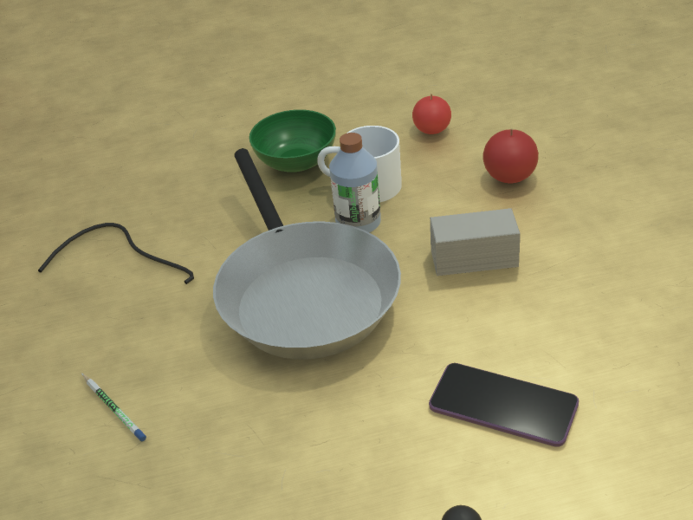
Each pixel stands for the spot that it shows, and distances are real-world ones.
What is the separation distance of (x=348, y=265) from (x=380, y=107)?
0.404 metres

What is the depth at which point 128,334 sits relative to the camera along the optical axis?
49.85 inches

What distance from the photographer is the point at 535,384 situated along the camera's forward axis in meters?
1.135

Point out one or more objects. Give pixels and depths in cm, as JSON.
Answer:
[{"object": "bottle", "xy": [355, 185], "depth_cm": 132.7}, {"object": "pan", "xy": [304, 282], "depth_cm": 130.8}, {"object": "pencil", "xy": [115, 408], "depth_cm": 115.9}, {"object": "phone", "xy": [505, 404], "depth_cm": 111.6}]

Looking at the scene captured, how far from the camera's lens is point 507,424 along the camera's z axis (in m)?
1.094

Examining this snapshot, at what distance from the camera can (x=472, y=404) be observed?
1.120 meters

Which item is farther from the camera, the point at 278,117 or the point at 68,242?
the point at 278,117

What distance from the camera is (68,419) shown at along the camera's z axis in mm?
1162

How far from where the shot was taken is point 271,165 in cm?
148.2

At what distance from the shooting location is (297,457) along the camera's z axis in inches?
43.02

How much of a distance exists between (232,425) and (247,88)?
2.493 ft

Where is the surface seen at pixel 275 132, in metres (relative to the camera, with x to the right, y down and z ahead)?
(-0.112, -0.202, 1.556)

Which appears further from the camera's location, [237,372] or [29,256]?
[29,256]

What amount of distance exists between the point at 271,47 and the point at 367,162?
588 millimetres

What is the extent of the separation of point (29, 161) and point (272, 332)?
1.985 feet

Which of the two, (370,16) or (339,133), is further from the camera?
(370,16)

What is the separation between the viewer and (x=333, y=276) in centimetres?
131.3

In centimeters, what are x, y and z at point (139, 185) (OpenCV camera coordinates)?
(-32.1, -11.6, 151.9)
